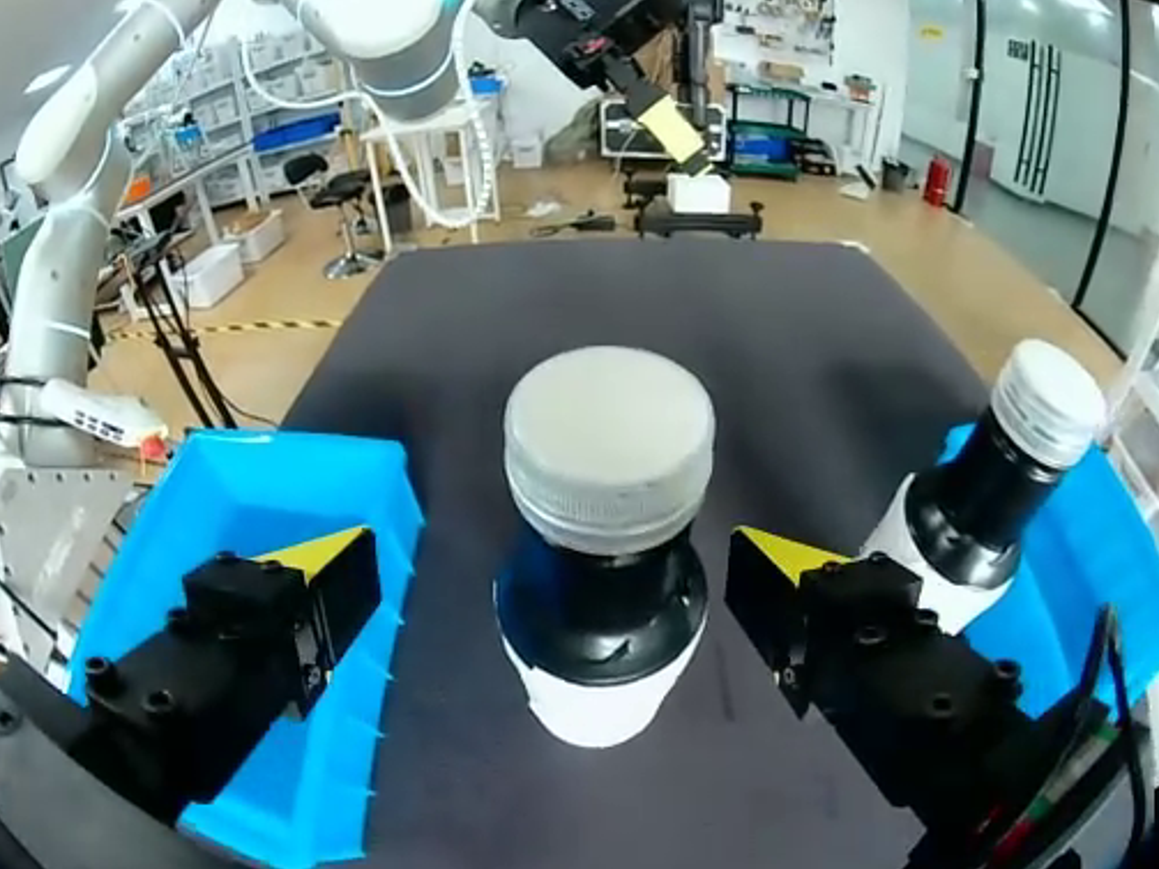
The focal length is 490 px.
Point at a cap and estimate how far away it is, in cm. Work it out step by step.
Position in the image: (609, 425)
Endpoints: (505, 450), (710, 450)
Span in pixels = 710 − 505 = 205 px
Real span ≈ 3.7 cm
Depth = focal length × real span ÷ span in pixels = 490 × 3.7 ÷ 205 = 8.8 cm
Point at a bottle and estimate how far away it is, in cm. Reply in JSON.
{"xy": [957, 517], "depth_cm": 11.8}
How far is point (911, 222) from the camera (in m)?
2.785
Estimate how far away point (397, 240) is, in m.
2.591
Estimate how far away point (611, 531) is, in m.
0.081
